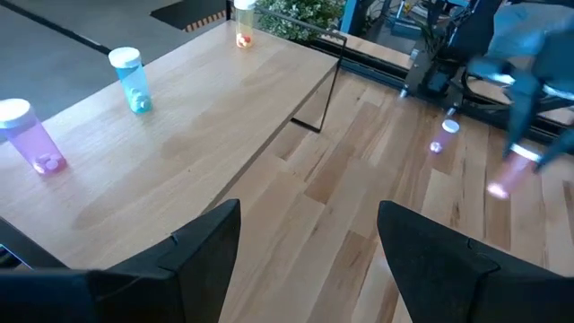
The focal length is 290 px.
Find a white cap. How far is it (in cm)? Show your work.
Location: (124, 56)
Opposite edges: (108, 57), (140, 57)
Apparent span = 140 - 108 = 32 px
Actual span: about 2.8 cm
Depth = focal length * actual span / apparent span = 290 * 2.8 / 32 = 25.4 cm
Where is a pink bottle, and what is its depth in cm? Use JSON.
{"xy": [22, 130], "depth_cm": 21.3}
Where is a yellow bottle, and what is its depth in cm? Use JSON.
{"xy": [244, 18], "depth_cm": 39.3}
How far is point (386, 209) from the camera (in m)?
0.10
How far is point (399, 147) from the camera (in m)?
0.53
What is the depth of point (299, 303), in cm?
33.7
